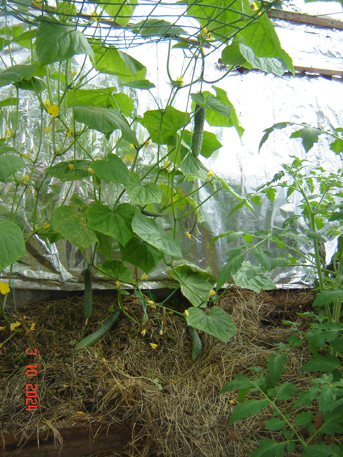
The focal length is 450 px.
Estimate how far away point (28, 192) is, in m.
1.537
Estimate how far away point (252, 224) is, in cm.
180.3
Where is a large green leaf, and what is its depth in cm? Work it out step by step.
Location: (101, 99)
Edges: (67, 95), (133, 103)
Size in the image = √((133 − 67)² + (103 − 95)²) = 66 px
True size ≈ 20.1 cm
Depth = focal length × true size ÷ size in the image = 450 × 20.1 ÷ 66 = 137.0 cm
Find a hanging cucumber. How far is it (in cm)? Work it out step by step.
Location: (198, 129)
Edges: (195, 156), (201, 93)
Size in the image = √((201 − 195)² + (156 − 93)²) = 63 px
True size ≈ 18.3 cm
Depth = focal length × true size ÷ size in the image = 450 × 18.3 ÷ 63 = 130.7 cm
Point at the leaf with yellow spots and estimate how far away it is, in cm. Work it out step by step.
Location: (73, 226)
Edges: (55, 208), (91, 244)
Size in the image = √((91 − 55)² + (244 − 208)²) = 51 px
True size ≈ 13.7 cm
Depth = focal length × true size ÷ size in the image = 450 × 13.7 ÷ 51 = 120.9 cm
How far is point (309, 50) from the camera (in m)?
1.865
